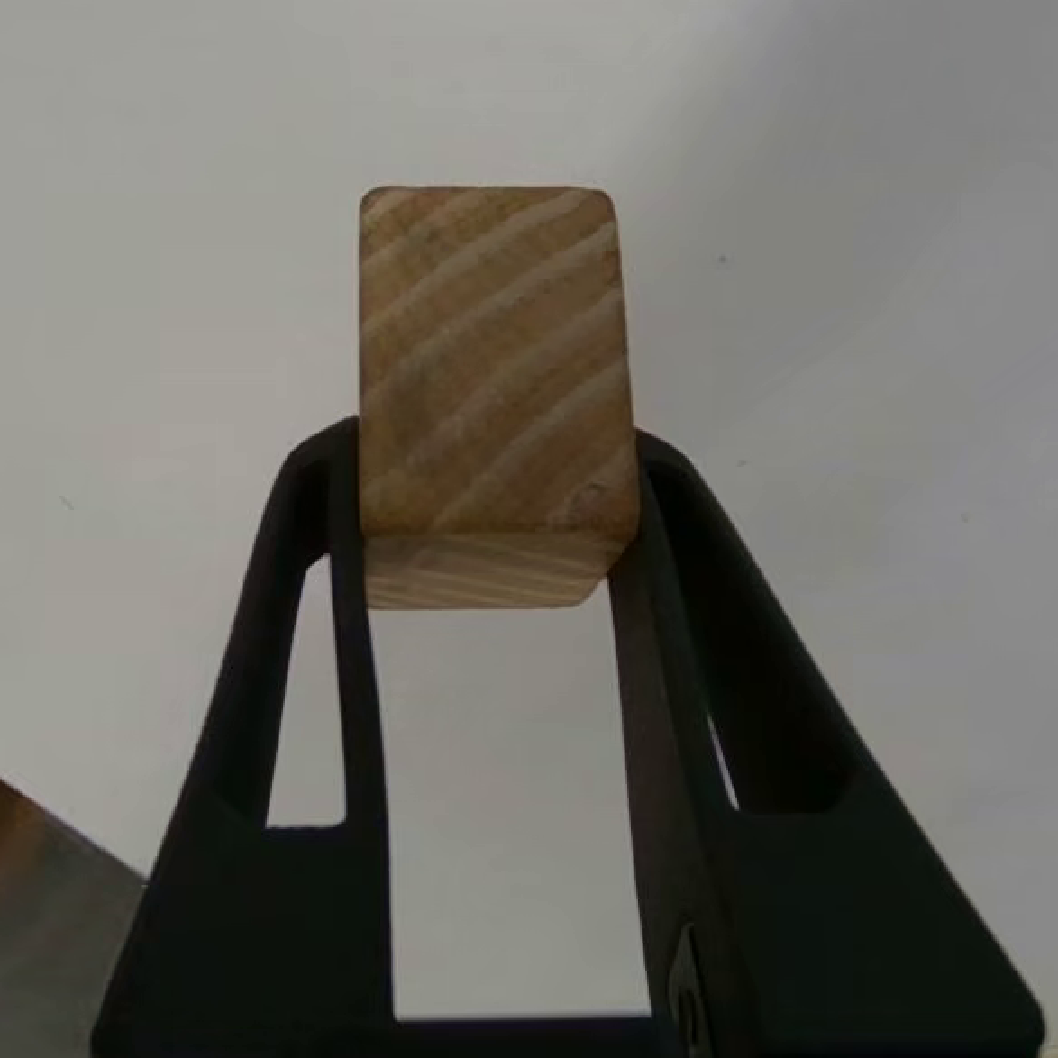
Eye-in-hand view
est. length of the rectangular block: 1.8 inches
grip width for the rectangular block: 1.0 inches
